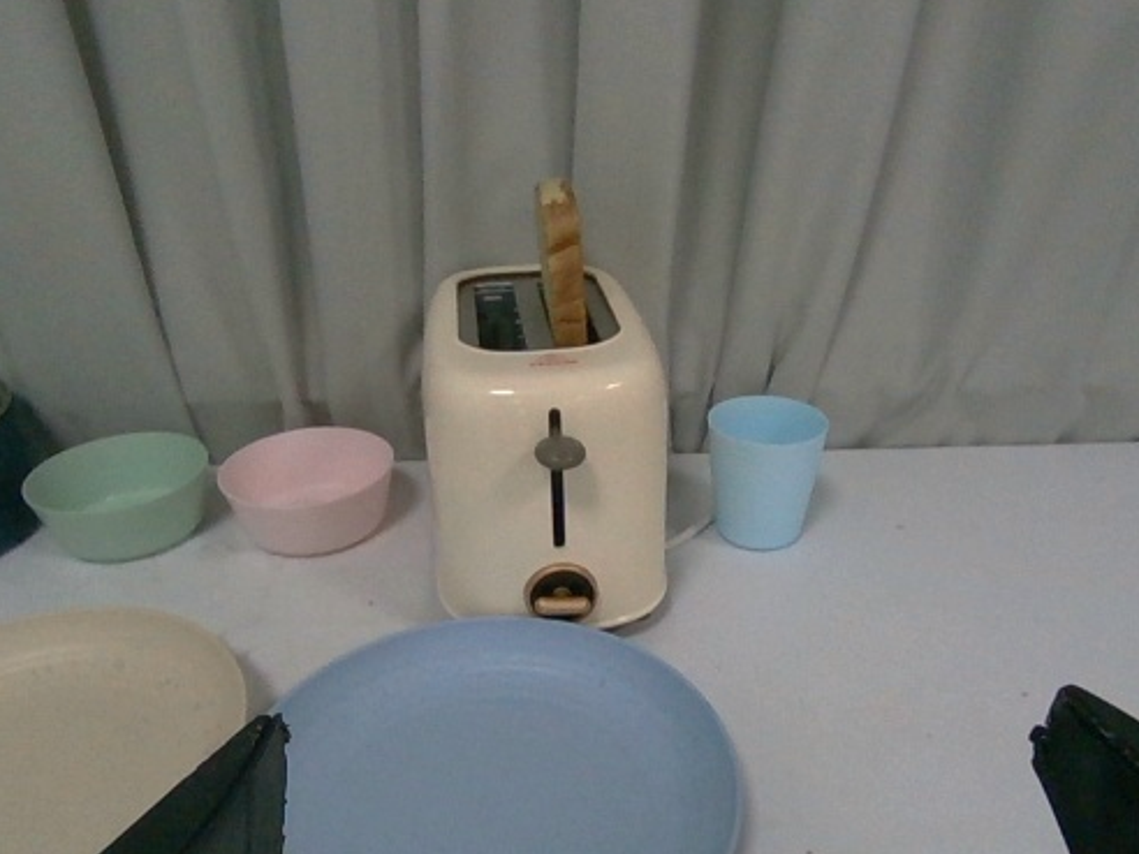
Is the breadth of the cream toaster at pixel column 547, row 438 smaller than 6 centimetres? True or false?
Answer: False.
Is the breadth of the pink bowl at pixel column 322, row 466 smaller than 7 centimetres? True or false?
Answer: False.
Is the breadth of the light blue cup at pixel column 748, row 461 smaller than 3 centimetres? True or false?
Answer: False.
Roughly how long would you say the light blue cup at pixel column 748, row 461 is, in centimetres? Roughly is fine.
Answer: I make the light blue cup at pixel column 748, row 461 about 10 centimetres.
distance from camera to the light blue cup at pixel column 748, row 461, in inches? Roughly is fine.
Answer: The depth is 23 inches.
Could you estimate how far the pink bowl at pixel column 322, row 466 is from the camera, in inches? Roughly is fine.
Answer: Estimated at 27 inches.
